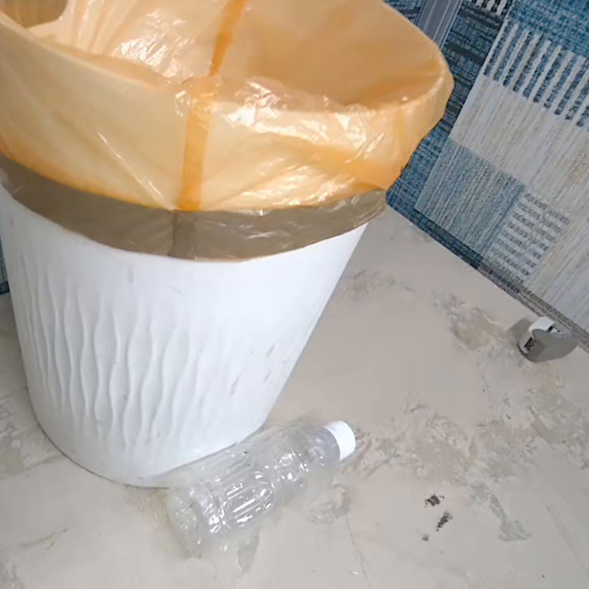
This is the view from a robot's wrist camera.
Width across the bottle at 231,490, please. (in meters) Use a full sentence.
A grasp on the bottle at 231,490 requires a jaw opening of about 0.05 m.
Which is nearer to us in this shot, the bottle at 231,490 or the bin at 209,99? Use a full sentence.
When the bottle at 231,490 and the bin at 209,99 are compared by distance to the camera, the closer is the bin.
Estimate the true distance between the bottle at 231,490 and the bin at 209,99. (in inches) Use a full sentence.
A straight line from the bottle at 231,490 to the bin at 209,99 would be 10 in long.
